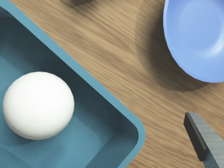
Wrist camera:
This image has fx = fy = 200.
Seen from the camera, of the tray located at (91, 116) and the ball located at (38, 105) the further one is the tray.
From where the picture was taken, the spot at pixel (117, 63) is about 8 inches away.
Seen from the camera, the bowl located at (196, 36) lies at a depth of 9 inches.
